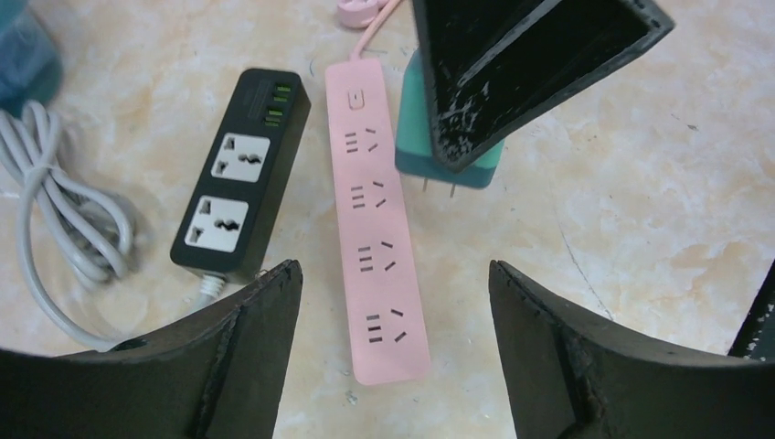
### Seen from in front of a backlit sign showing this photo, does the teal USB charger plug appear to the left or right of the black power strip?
right

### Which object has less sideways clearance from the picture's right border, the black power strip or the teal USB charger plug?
the teal USB charger plug

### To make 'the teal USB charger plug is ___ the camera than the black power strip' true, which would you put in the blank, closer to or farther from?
closer to

